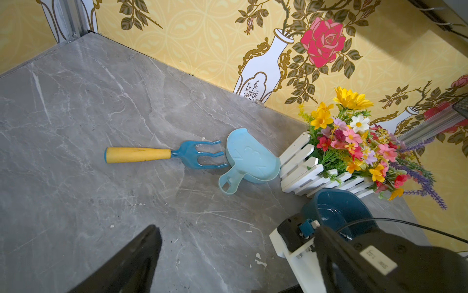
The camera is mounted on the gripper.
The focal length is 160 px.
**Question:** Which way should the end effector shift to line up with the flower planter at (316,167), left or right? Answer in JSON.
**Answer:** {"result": "right"}

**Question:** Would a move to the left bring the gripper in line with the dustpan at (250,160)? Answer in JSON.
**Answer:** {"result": false}

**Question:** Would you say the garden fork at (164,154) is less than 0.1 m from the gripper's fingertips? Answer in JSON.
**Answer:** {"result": false}

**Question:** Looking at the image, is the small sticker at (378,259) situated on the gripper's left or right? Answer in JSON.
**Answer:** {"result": "right"}

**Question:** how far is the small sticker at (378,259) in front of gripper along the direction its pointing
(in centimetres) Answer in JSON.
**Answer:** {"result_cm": 0.6}

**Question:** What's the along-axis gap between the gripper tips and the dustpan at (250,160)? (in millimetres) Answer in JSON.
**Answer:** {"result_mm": 283}

